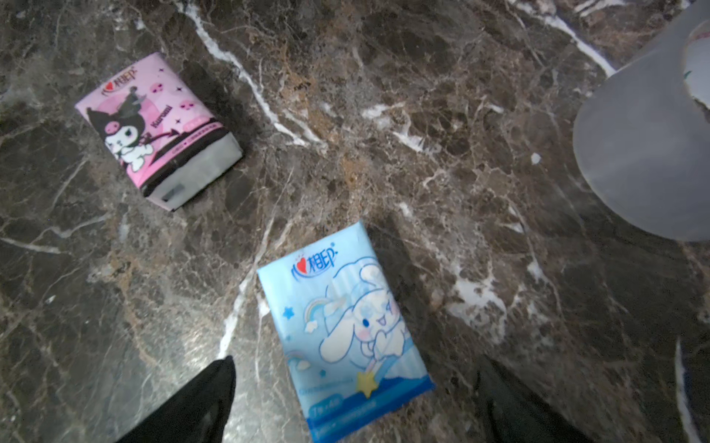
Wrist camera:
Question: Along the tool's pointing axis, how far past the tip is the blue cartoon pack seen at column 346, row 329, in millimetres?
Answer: 13 millimetres

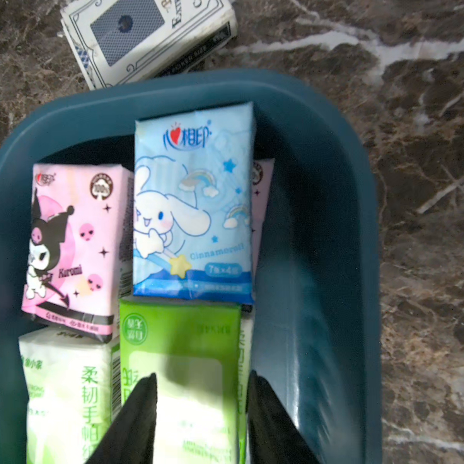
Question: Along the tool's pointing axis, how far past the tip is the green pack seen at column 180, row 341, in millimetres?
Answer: 15 millimetres

